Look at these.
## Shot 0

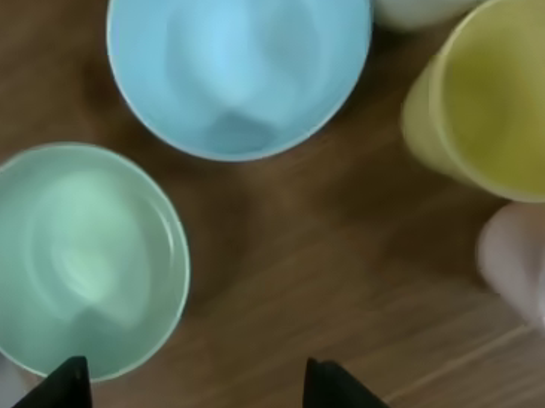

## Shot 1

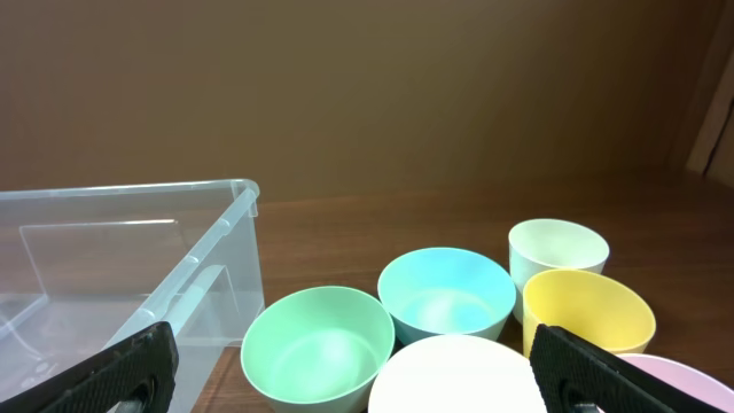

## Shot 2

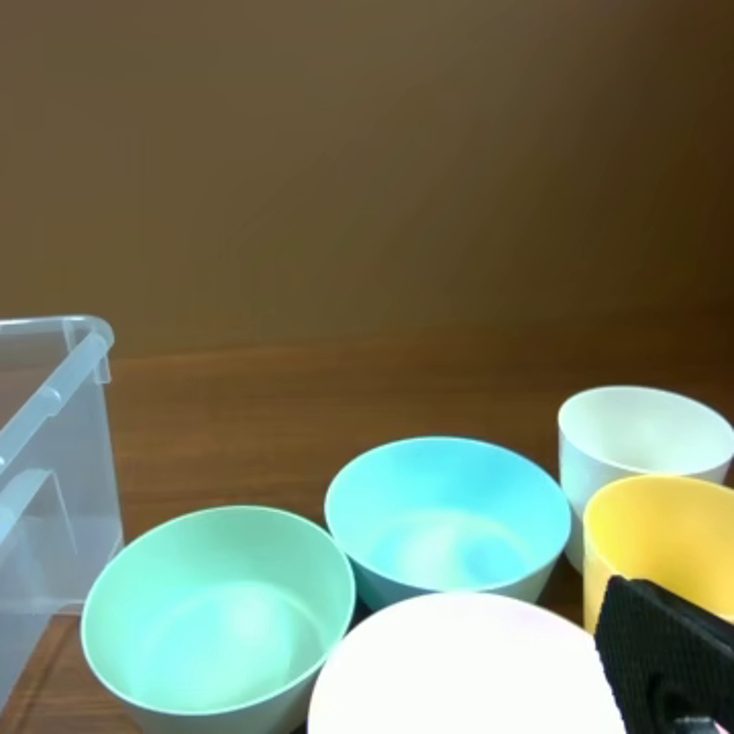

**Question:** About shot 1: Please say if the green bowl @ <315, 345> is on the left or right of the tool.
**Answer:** left

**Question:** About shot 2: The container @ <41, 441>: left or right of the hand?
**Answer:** left

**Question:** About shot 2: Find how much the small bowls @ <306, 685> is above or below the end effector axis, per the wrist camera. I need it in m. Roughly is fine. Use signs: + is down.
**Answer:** +0.14

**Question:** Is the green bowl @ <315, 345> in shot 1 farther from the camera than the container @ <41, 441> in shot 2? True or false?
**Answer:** True.

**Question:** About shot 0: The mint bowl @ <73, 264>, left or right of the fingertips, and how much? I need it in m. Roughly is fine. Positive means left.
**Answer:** +0.08

